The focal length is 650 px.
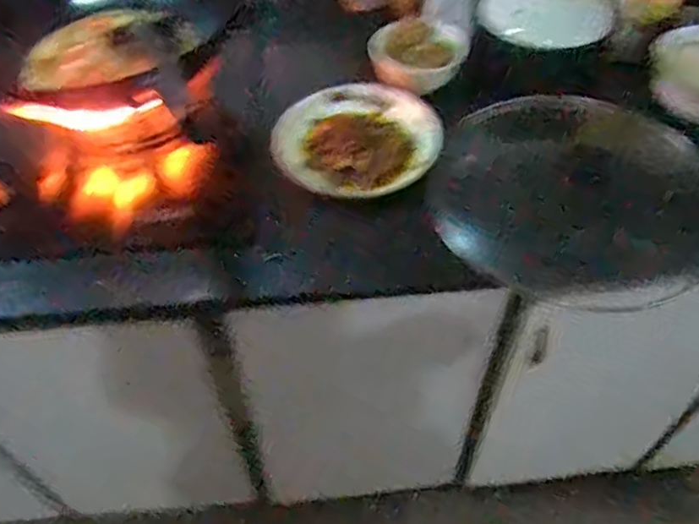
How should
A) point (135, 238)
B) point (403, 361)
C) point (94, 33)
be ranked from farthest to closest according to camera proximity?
point (403, 361)
point (135, 238)
point (94, 33)

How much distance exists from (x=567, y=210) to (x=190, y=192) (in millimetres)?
501

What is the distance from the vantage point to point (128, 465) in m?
1.01

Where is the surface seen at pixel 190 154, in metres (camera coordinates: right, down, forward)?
(-0.215, -0.146, 0.874)

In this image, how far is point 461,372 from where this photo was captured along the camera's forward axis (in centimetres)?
100.0

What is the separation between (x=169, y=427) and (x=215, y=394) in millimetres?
90

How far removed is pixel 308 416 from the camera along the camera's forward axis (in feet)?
3.33

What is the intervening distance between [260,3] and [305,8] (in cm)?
7.0

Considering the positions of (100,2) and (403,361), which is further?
(403,361)

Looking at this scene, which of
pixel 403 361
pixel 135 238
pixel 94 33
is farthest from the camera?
pixel 403 361

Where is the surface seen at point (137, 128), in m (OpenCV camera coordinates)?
(-0.268, -0.169, 0.813)

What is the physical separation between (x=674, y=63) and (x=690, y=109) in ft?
0.20

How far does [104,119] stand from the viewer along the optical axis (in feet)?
2.57

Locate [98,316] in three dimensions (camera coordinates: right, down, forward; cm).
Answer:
(-28.4, 6.2, 72.9)

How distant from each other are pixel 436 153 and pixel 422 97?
0.396 ft

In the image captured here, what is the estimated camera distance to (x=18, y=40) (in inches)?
32.47

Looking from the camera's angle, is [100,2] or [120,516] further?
[120,516]

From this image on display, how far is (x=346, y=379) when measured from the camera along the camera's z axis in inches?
38.66

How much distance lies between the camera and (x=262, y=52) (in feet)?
3.16

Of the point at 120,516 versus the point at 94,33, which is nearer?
the point at 94,33

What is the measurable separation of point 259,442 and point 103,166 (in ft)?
1.58

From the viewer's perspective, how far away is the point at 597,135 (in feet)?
2.73

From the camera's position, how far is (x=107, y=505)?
101.7cm
